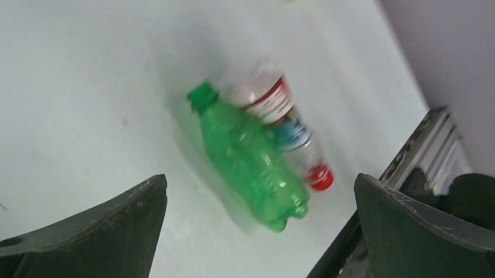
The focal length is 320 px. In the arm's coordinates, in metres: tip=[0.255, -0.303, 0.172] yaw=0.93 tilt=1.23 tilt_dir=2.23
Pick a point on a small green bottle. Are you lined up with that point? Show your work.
Small green bottle: at (240, 148)
Going straight down, the gripper lands at: (147, 204)
Offset right in the picture ≈ 0.068 m
Offset up in the picture ≈ 0.051 m
Picture right, in the arm's axes = (cos(yaw), sin(yaw)) = (cos(0.93), sin(0.93)) = (0.598, 0.802)
Picture up, in the arm's axes = (-sin(yaw), cos(yaw)) = (-0.802, 0.598)
Move = offset right * picture right + offset up * picture up = 0.068 * (0.598, 0.802) + 0.051 * (-0.802, 0.598) = (0.000, 0.085) m
Target = tip + move = (0.255, -0.303) + (0.000, 0.085) = (0.255, -0.218) m
Distance to move = sqrt(0.000^2 + 0.085^2) = 0.085 m
Lined up (within 0.02 m)? 0.085 >= 0.02, so no
